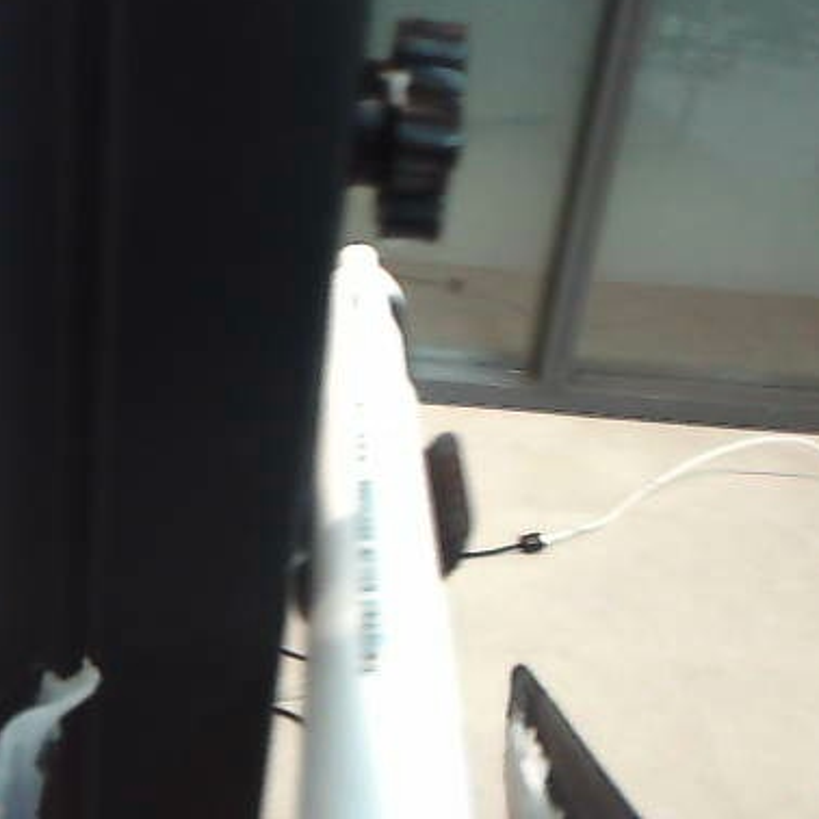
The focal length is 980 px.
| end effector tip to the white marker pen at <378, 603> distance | 0.011 m |
